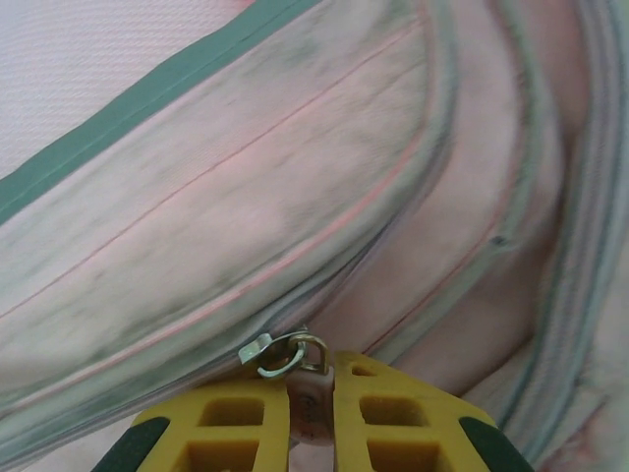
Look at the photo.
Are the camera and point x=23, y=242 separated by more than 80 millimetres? Yes
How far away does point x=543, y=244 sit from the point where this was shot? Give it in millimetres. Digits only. 123
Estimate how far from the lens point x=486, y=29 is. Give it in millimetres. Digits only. 125
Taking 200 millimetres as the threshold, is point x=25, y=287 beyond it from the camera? No
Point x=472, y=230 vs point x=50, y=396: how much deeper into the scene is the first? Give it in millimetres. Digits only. 30
